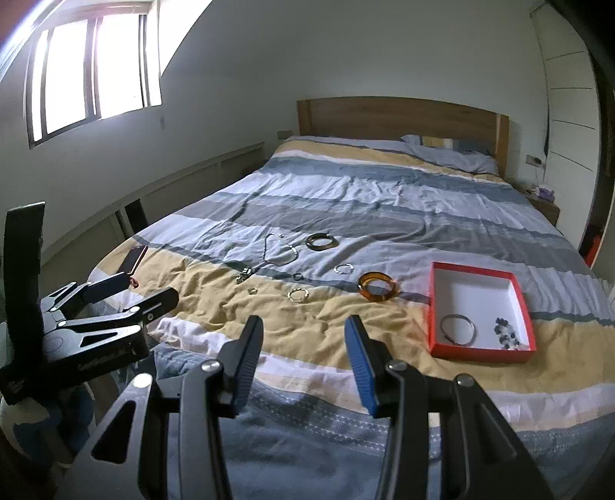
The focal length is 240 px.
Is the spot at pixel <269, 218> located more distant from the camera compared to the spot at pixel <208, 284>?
Yes.
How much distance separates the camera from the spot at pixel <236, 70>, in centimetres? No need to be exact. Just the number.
157
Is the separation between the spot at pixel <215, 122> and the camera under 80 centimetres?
No.
